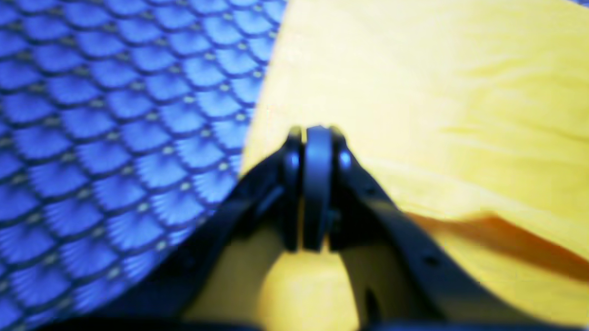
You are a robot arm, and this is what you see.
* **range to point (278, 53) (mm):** 250
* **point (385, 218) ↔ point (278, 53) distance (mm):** 208
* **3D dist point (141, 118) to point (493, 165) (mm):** 278
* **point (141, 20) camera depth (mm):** 241
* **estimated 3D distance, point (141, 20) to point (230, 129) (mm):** 114
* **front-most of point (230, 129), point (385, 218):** point (385, 218)
